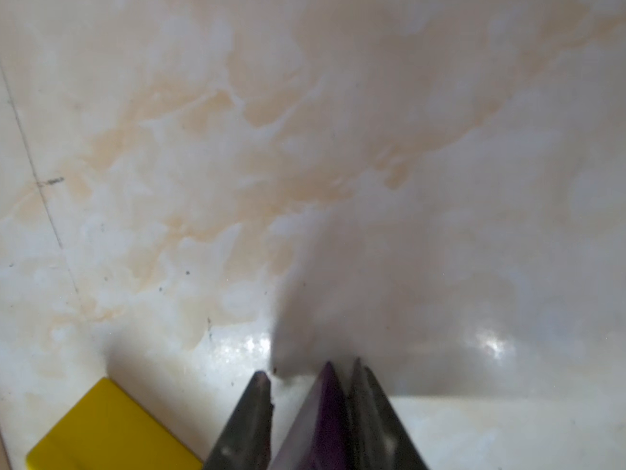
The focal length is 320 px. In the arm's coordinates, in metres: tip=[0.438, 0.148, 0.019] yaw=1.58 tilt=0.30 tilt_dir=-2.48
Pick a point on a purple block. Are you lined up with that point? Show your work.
Purple block: pixel (316, 435)
Going straight down, the gripper lands at: (314, 389)
Error right in the image ≈ 0.003 m
Error up in the image ≈ 0.002 m
Image right, in the arm's axes = (cos(yaw), sin(yaw)) = (cos(1.58), sin(1.58)) = (-0.009, 1.000)
Image up, in the arm's axes = (-sin(yaw), cos(yaw)) = (-1.000, -0.009)
Move = error right * image right + error up * image up = 0.003 * (-0.009, 1.000) + 0.002 * (-1.000, -0.009) = (-0.002, 0.003) m
Goal = tip + move = (0.438, 0.148) + (-0.002, 0.003) = (0.436, 0.151) m
Length of the move = sqrt((-0.002)^2 + 0.003^2) = 0.004 m
Lined up (within 0.02 m)? 0.004 < 0.02, so yes
